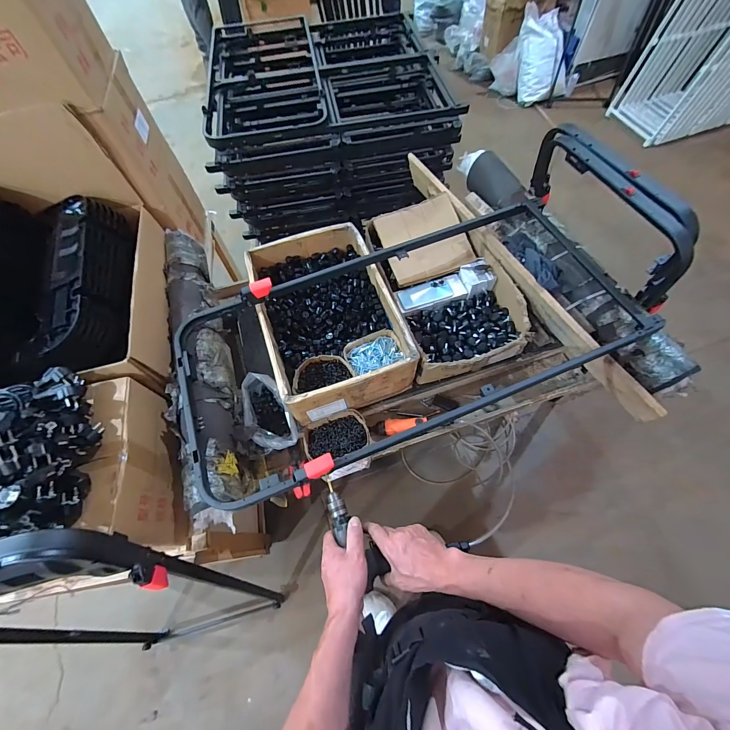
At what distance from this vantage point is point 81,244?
2.621ft

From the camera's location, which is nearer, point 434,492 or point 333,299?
point 333,299

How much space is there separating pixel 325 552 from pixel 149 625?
4.259 ft

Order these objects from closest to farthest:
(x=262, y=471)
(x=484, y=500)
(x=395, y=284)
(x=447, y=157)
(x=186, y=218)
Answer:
1. (x=262, y=471)
2. (x=395, y=284)
3. (x=186, y=218)
4. (x=484, y=500)
5. (x=447, y=157)

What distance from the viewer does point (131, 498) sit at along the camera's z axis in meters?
0.641

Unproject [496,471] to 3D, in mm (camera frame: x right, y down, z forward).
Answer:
(553, 447, 1385)

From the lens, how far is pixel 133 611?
1.338 m

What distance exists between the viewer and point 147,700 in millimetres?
1183

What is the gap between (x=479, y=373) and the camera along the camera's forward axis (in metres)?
0.971

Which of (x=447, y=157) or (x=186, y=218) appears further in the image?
(x=447, y=157)

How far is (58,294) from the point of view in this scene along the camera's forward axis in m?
0.748

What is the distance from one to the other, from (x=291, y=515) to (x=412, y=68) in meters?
2.295

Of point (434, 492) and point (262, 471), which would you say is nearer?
point (262, 471)

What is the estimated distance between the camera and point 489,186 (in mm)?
1109

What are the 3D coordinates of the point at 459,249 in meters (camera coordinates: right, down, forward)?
(0.295, -0.362, 1.035)

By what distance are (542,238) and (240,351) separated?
100.0cm

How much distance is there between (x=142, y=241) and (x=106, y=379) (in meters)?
0.408

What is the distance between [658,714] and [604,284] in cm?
85.5

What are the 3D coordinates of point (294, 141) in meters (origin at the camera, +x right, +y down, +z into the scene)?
(-0.296, -0.935, 1.377)

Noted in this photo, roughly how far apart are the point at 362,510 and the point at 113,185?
1427 mm

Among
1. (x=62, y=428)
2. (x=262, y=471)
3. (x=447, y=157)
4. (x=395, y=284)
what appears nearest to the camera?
(x=62, y=428)

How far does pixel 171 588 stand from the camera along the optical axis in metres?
1.351

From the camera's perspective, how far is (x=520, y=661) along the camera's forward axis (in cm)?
33.7
